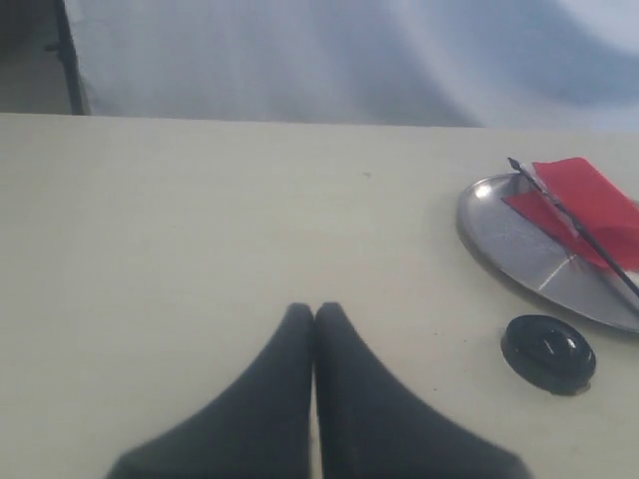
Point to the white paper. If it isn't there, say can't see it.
can't see it

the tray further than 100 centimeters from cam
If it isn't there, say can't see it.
no

